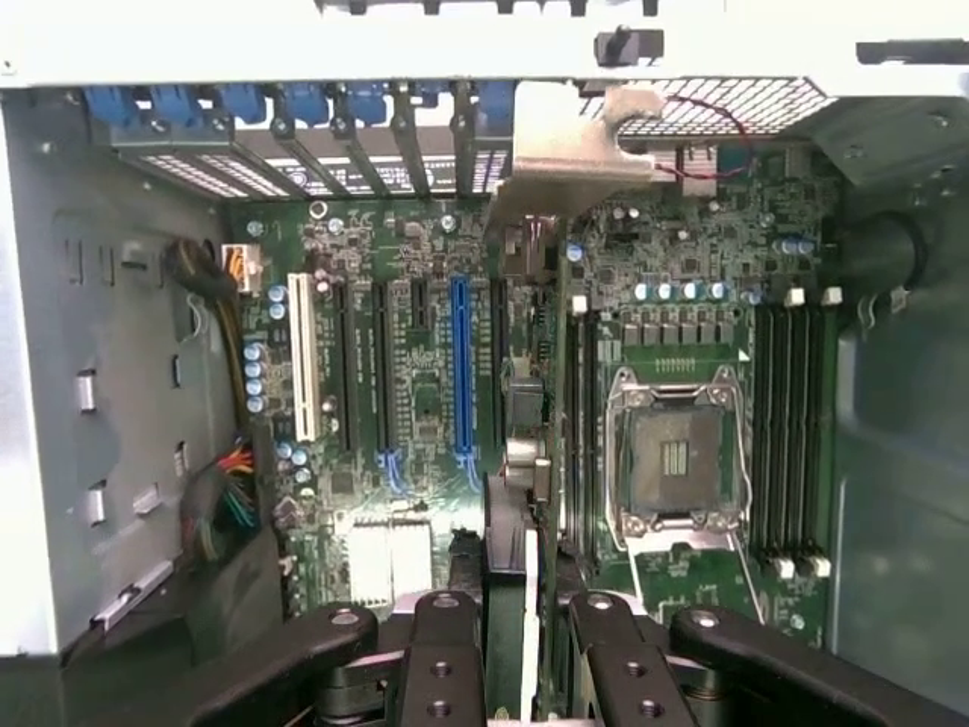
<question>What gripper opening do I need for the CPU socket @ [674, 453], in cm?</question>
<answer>It measures about 7.8 centimeters.</answer>
